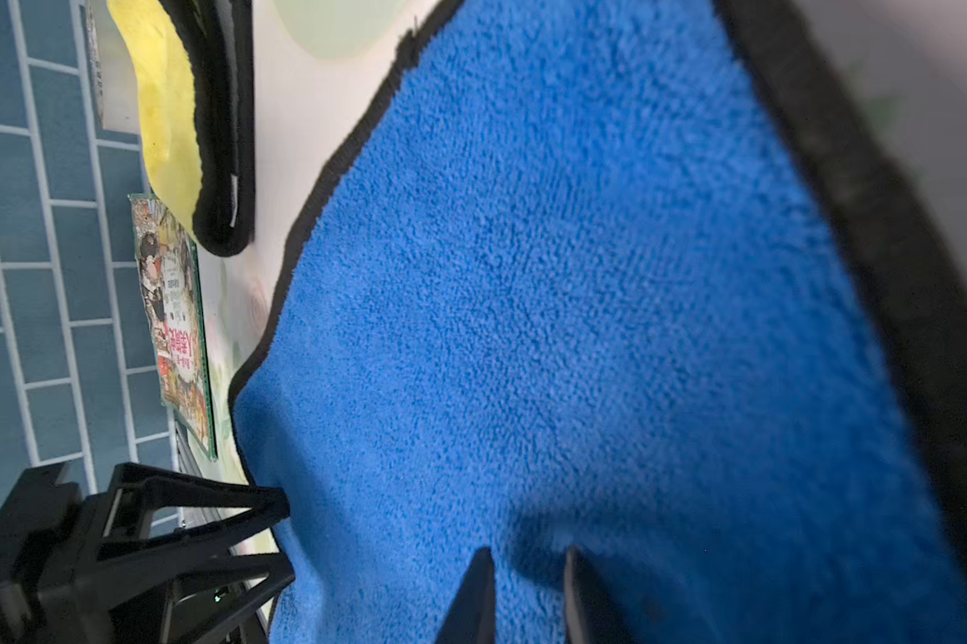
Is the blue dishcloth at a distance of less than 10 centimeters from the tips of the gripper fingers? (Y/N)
Y
